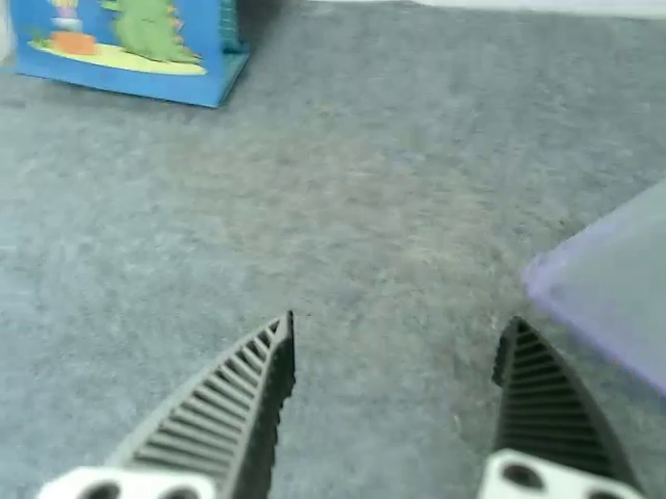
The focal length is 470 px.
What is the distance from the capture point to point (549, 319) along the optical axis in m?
0.291

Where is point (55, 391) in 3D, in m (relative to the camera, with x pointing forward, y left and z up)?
(0.303, 0.177, -0.091)

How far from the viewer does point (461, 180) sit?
344 millimetres

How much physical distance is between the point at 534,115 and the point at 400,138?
0.341ft

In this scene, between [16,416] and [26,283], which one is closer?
[16,416]

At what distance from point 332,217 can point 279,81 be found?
0.148m

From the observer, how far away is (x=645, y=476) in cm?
24.7

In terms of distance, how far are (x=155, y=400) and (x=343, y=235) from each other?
0.533 feet

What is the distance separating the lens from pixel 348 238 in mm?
331

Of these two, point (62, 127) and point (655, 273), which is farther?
point (62, 127)

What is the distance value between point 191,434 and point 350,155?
301mm

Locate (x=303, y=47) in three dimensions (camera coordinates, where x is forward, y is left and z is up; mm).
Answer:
(426, 25, 183)

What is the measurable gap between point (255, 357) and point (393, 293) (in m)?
0.209

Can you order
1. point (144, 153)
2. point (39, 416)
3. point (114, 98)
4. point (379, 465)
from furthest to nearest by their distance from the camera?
point (114, 98) > point (144, 153) > point (39, 416) > point (379, 465)

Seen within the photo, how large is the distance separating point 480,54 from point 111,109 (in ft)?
1.055

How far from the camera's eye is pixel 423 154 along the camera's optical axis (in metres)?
0.358

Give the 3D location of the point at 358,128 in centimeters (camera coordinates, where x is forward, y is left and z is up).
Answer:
(37.6, -2.2, 9.8)

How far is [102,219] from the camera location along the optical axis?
0.361 m

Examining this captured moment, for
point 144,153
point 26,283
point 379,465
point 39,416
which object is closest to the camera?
point 379,465

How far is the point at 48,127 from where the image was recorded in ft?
1.355

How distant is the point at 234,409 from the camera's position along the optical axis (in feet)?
0.304

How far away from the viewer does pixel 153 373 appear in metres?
0.302
